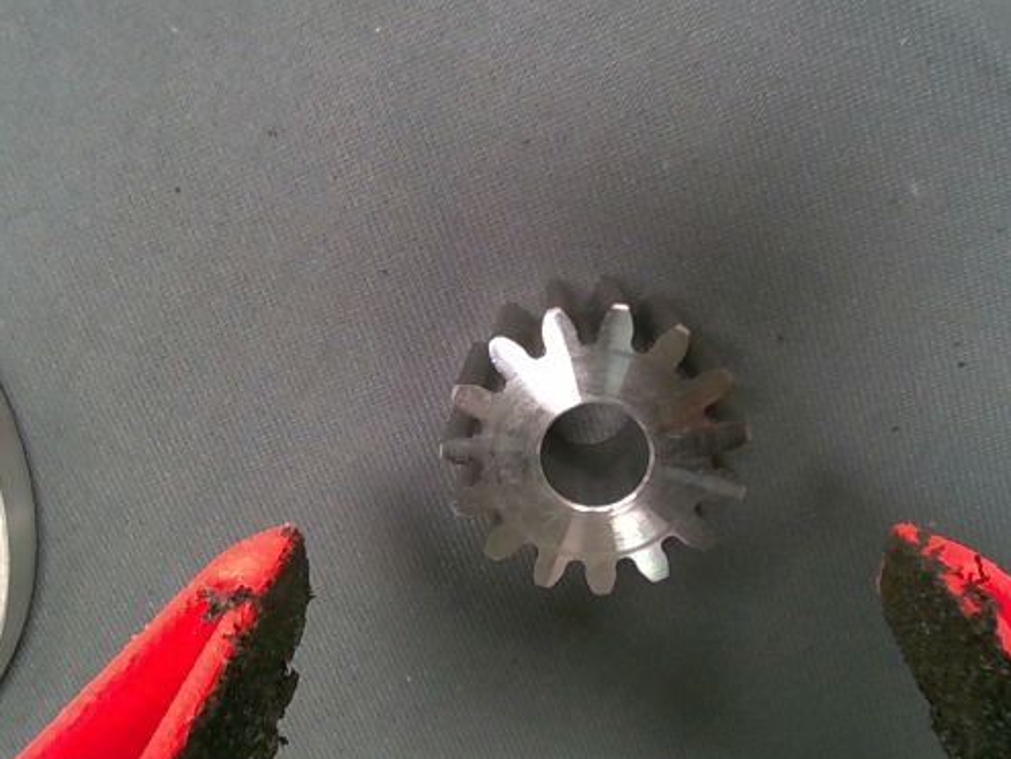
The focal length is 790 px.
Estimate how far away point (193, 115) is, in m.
0.119
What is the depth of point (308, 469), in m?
0.132
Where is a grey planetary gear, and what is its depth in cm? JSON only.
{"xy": [588, 457], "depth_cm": 12.3}
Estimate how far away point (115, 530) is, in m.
0.135
